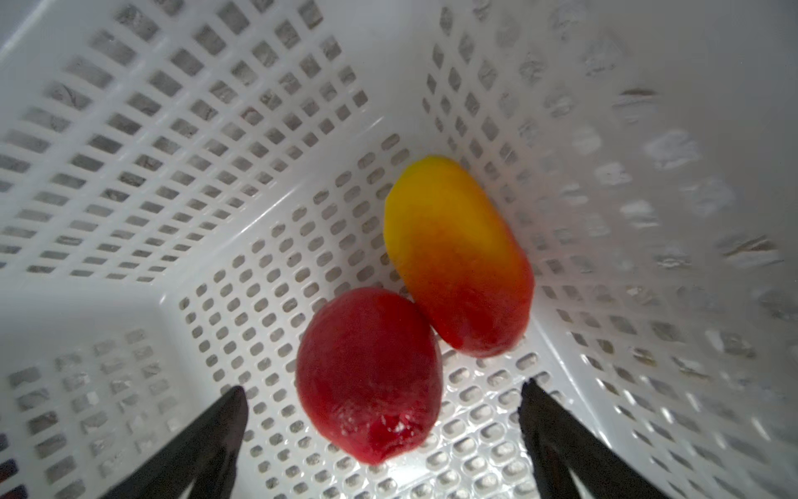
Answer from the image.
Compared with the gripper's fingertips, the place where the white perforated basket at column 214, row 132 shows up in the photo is higher.
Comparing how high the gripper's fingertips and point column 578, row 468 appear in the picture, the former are higher.
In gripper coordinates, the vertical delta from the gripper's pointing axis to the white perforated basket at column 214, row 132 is 7.4 cm up.
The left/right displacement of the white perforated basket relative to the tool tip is 6.7 cm left.
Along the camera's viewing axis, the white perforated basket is 11.3 cm out.
